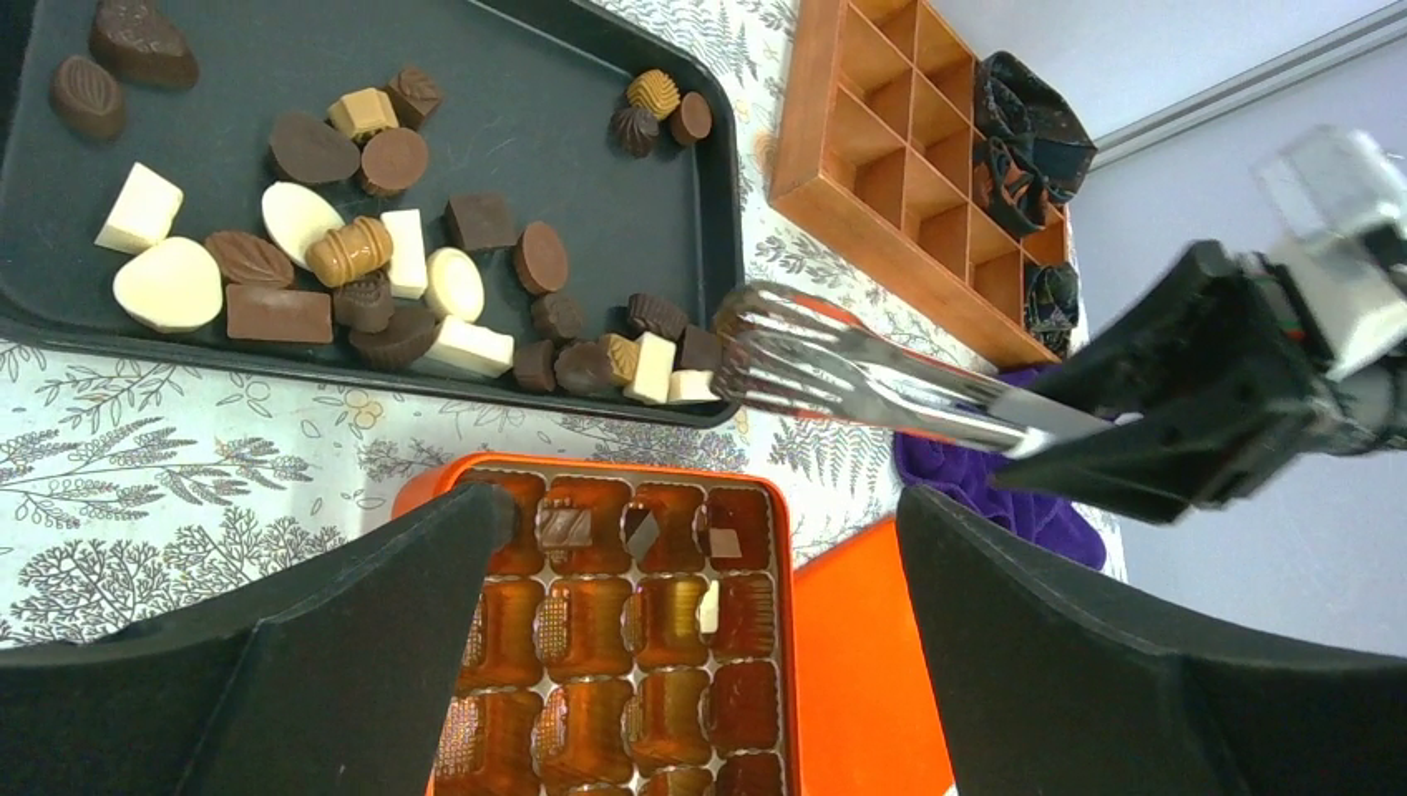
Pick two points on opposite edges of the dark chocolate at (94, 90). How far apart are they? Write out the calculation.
Real span: about 2.4 cm
Edges: (71, 126), (108, 71)
Span in the image = sqrt((108 - 71)^2 + (126 - 71)^2) = 66 px
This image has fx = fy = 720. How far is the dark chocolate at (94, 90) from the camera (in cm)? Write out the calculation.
Depth = focal length * real span / span in the image = 720 * 2.4 / 66 = 26.2 cm
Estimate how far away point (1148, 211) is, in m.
0.845
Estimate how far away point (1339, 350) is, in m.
0.241
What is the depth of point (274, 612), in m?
0.079
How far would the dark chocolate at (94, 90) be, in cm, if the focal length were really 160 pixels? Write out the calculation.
Depth = focal length * real span / span in the image = 160 * 2.4 / 66 = 5.8 cm
